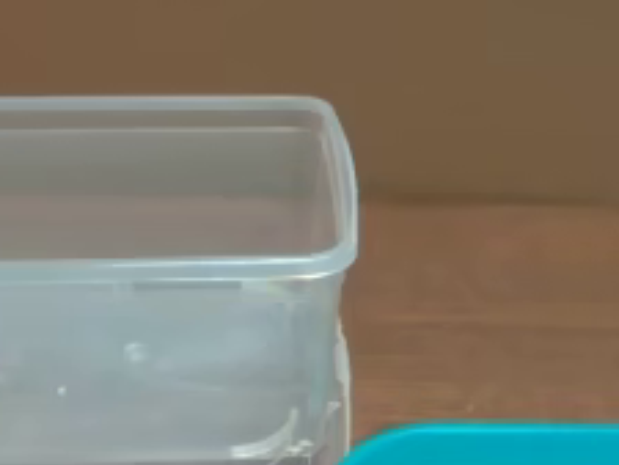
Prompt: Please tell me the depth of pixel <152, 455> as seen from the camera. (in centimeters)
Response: Approx. 36.0 cm.

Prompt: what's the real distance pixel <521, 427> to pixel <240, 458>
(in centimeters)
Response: Approx. 11.6 cm.

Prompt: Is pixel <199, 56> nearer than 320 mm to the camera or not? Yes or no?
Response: No.

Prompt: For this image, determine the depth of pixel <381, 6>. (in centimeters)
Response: Approx. 57.3 cm.

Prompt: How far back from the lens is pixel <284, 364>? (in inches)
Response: Approx. 13.3 in.

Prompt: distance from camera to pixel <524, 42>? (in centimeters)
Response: Approx. 57.7 cm.

